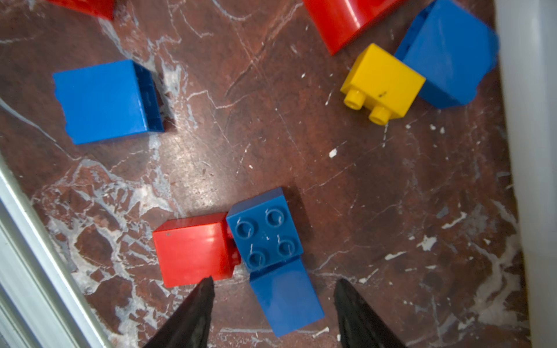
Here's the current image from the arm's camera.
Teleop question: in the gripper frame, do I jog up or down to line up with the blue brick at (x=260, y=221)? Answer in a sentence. To aim directly at the blue brick at (x=260, y=221), the end effector must shift, in its own frame, up.
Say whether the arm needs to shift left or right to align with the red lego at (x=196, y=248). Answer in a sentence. The red lego at (x=196, y=248) is positioned to the gripper's left.
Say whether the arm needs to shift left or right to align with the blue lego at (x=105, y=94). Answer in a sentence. The blue lego at (x=105, y=94) is positioned to the gripper's left.
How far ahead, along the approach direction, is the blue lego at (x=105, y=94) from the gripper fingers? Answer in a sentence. Along where the gripper points, the separation between its tips and the blue lego at (x=105, y=94) is 3.9 cm.
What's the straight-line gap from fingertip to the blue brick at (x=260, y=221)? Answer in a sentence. Distance from the claw tips to the blue brick at (x=260, y=221) is estimated at 2.9 cm.
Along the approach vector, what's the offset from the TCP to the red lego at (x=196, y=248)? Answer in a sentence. The forward distance from the fingertips along the gripper's pointing direction to the red lego at (x=196, y=248) is 1.8 cm.
